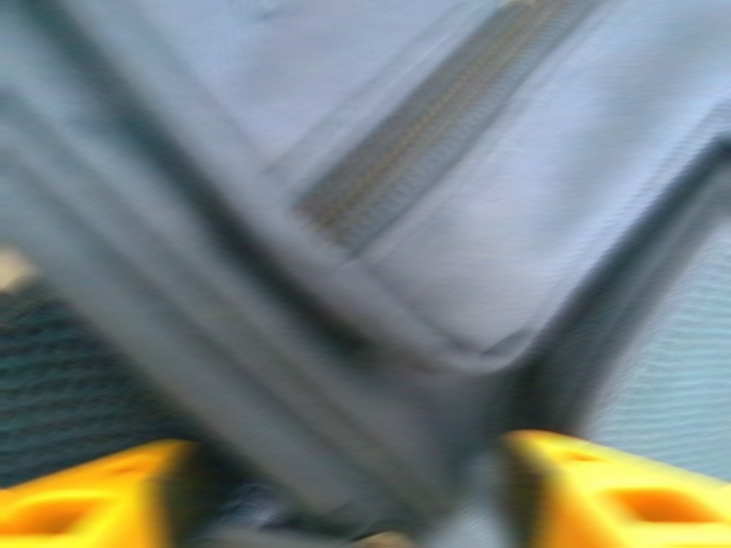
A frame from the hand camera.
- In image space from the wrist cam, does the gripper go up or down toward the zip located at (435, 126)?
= up
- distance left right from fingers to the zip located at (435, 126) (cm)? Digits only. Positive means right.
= +1.3
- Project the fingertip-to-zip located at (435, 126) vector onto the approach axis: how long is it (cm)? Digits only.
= 1.2
